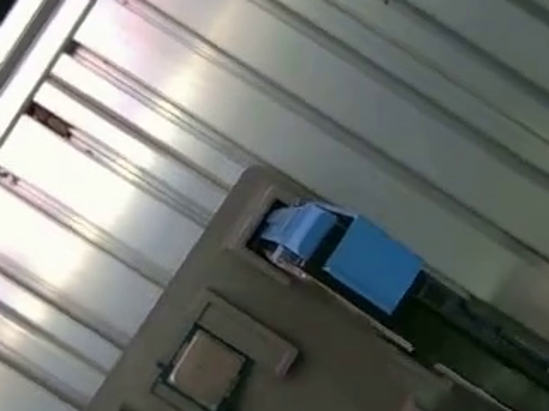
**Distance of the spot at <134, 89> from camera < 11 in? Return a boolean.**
false

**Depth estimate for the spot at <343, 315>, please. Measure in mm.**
approximately 369 mm

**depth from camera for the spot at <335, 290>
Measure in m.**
approximately 0.219 m

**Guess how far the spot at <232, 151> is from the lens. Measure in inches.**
approximately 14.8 in

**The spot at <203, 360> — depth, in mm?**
approximately 353 mm

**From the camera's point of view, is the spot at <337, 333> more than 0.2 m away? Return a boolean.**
true

